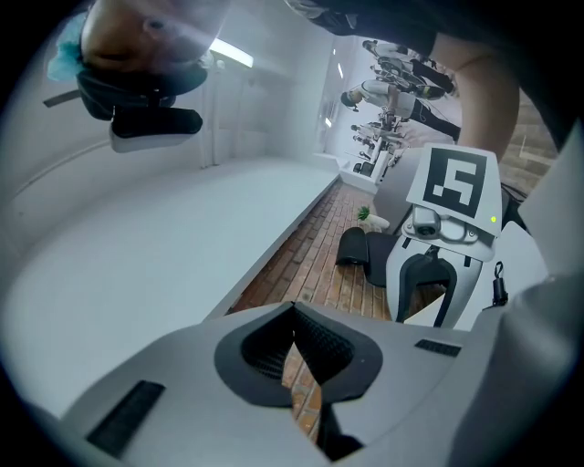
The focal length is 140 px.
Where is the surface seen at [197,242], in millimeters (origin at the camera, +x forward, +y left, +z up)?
(504, 391, -35)

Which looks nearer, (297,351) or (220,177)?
(297,351)

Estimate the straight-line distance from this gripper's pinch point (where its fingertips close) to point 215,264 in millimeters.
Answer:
439

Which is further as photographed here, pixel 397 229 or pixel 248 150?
pixel 248 150

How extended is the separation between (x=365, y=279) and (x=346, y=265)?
130 millimetres

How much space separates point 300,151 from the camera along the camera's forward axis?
2.63 meters

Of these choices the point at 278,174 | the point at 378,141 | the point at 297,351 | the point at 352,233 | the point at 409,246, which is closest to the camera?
the point at 409,246

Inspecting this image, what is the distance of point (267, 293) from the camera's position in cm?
54.1

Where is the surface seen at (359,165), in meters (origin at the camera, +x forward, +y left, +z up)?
(3.420, -1.913, 1.926)

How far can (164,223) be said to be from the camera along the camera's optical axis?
1.783ft

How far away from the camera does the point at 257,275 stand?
0.60m

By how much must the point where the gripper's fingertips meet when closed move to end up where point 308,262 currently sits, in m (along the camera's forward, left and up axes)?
(0.611, -0.082, -0.099)

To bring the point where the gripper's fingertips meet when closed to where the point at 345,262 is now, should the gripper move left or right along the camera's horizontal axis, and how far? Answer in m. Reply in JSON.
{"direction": "right", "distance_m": 0.298}

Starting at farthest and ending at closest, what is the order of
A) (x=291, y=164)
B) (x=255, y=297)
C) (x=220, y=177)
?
(x=291, y=164), (x=220, y=177), (x=255, y=297)

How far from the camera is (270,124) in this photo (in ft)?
8.06

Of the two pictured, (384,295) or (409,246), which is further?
(384,295)

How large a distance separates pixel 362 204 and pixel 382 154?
1.34 meters

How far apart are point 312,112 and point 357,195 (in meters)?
1.91

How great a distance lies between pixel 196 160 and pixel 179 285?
70.55 inches

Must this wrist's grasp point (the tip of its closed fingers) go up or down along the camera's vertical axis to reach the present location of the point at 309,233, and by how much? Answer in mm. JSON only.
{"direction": "up", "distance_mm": 58}

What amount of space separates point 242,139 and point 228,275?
2484mm

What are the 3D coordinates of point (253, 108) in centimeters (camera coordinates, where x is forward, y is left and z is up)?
(197.6, 72.0, 233.8)

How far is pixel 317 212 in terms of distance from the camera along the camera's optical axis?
120.2cm

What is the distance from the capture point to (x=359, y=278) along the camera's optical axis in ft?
2.22

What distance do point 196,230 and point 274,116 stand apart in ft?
9.97

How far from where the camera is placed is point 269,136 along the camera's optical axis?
8.499 ft

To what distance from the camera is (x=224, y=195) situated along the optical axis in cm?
87.3
